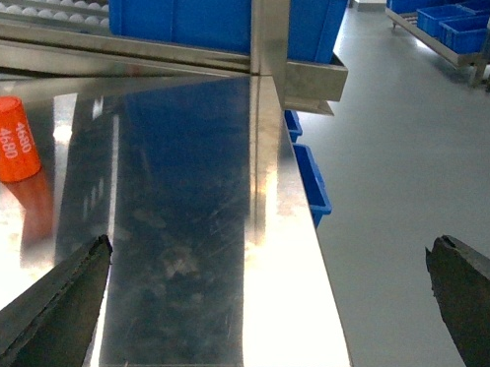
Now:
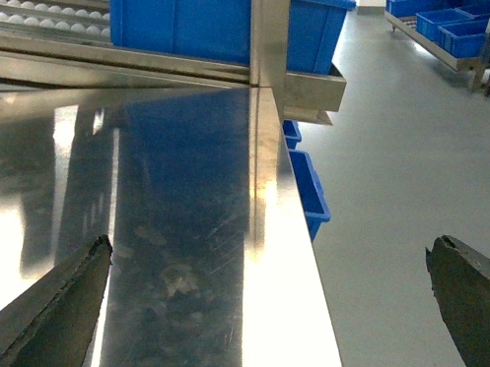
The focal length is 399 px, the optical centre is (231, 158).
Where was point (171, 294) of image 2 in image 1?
[170, 276]
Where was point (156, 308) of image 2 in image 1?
[155, 289]
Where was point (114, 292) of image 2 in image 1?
[113, 274]
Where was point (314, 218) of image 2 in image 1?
[315, 211]
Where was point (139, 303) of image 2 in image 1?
[138, 284]
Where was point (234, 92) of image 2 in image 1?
[234, 81]
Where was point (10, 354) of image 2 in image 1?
on the gripper
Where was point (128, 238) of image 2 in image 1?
[127, 221]
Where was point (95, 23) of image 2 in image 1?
[93, 14]
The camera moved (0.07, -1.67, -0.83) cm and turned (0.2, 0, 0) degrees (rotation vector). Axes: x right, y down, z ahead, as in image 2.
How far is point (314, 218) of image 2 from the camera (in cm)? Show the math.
In image 1: (315, 211)
Lens distortion: small
Corrected for the turn = (315, 211) rotated by (-0.2, 0, 0) degrees = (315, 212)
Parallax in y = 212 - 218 = -6 px, too small to triangulate
Estimated depth ~ 106.3 cm
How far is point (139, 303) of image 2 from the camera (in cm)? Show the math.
In image 1: (138, 284)
Lens distortion: small
Corrected for the turn = (138, 284) rotated by (-0.2, 0, 0) degrees = (138, 286)
Parallax in y = 286 - 303 = -17 px
Pixels from centre = 286 - 158 = 128 px
Depth = (focal length * move down - pixels from centre * move ahead) / parallax = (399 * (-1.67) - 128 * (-0.83)) / (-17) = (-666.33 - (-106.24)) / (-17) = -560.09 / (-17) = 32.9 cm
